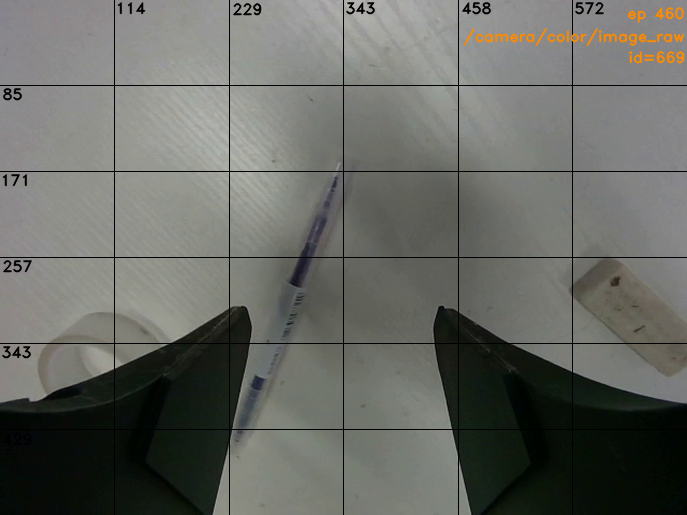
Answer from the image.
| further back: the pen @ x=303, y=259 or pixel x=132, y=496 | pen @ x=303, y=259 |
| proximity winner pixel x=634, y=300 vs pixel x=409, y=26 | pixel x=409, y=26 |
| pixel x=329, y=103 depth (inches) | 5.9 |
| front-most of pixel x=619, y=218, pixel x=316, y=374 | pixel x=619, y=218 |
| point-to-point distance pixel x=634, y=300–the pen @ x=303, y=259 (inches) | 5.2 |
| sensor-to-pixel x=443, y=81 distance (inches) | 5.7 |
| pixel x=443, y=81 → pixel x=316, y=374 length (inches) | 5.2 |
